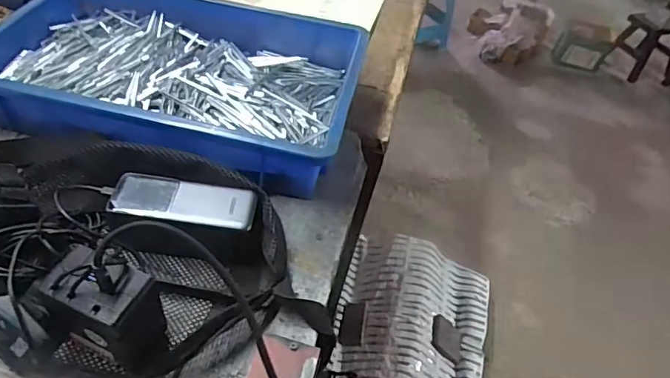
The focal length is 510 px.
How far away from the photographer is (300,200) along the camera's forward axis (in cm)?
54.4

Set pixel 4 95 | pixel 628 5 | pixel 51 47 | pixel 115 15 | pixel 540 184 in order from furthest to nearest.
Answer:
pixel 628 5, pixel 540 184, pixel 115 15, pixel 51 47, pixel 4 95

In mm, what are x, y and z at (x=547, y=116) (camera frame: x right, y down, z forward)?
(744, -257, 1903)

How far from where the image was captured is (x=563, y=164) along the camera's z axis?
164.0 centimetres

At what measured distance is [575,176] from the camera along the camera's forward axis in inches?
63.11

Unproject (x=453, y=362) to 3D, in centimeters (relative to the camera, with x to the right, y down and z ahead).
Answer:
(23.4, 34.8, 105.5)

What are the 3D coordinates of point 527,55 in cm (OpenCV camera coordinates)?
(75.7, -53.3, 212.8)

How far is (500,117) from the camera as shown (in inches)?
75.24

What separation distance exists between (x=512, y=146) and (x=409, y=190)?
46.1 centimetres

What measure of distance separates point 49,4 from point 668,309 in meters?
1.390

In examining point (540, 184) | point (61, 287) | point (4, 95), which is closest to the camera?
point (61, 287)

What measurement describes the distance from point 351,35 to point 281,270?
0.369 meters

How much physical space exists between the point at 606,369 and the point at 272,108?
1.001m

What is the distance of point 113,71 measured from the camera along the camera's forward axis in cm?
59.4

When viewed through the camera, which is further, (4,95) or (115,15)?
(115,15)

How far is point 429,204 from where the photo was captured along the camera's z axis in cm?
147.1

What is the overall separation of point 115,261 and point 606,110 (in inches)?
77.65

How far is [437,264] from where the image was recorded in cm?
119.6

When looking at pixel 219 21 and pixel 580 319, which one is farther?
pixel 580 319

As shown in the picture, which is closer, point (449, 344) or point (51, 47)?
point (51, 47)

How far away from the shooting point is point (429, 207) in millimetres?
1466

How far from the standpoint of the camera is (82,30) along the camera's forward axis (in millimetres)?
647

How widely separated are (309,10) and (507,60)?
1.459 m
